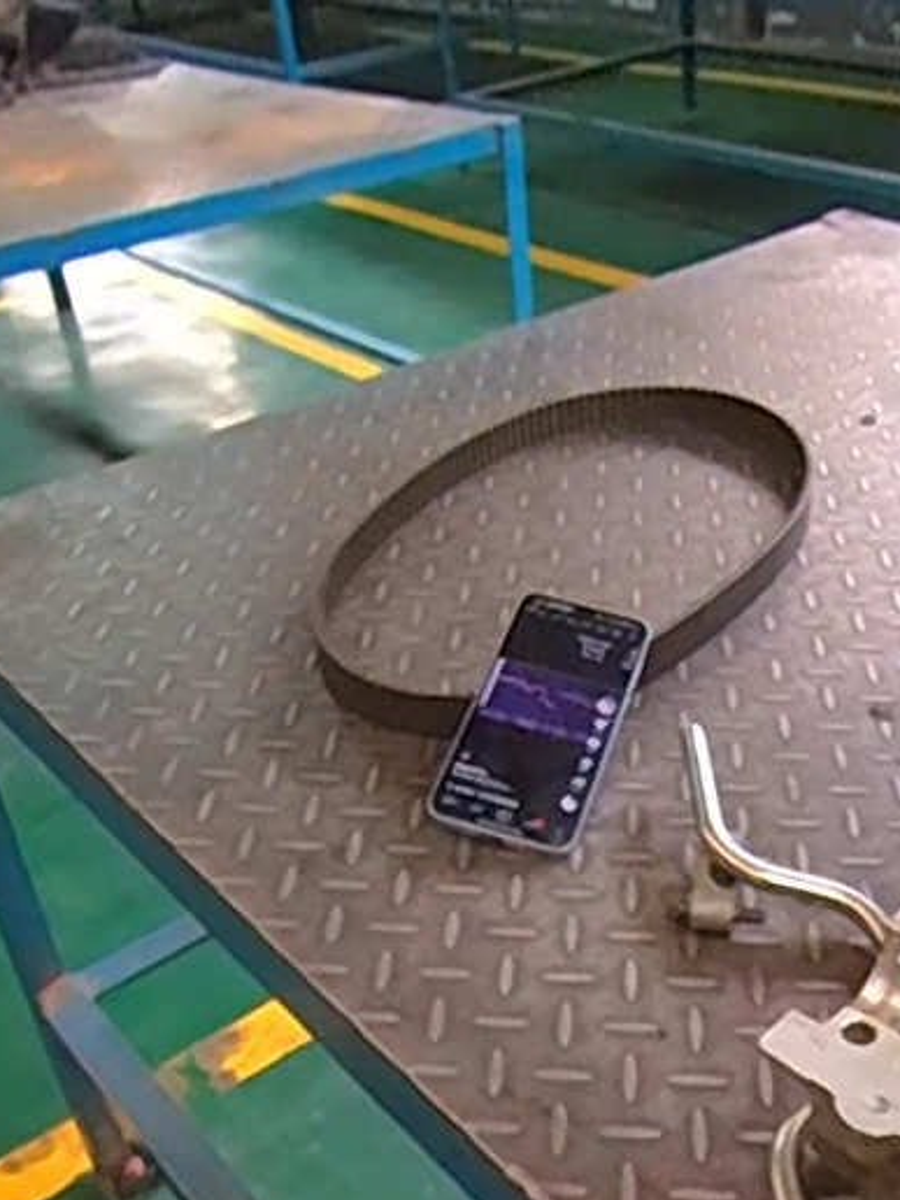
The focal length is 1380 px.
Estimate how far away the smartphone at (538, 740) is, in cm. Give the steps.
Opposite edges: (585, 605), (492, 840)
Real size across the line of sight ≈ 13.5 cm
Apparent size = √((585 - 492)² + (840 - 605)²) = 253 px
Distance from the camera = focal length × real size / apparent size = 1380 × 13.5 / 253 = 73.6 cm
